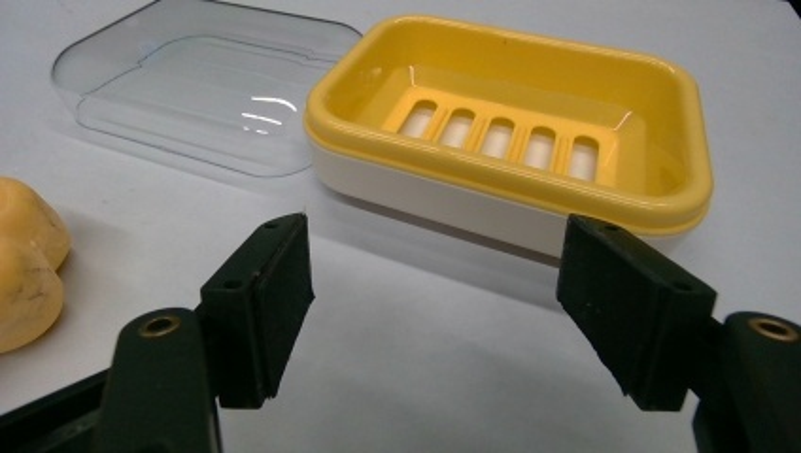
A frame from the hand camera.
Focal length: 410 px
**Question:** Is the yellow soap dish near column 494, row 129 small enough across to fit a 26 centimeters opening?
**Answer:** yes

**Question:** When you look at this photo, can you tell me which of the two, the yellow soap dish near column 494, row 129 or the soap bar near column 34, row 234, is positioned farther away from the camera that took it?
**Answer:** the yellow soap dish

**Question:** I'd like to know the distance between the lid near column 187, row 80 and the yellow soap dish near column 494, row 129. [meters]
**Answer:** 0.159 meters

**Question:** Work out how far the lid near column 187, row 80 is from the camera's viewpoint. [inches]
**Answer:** 8.4 inches

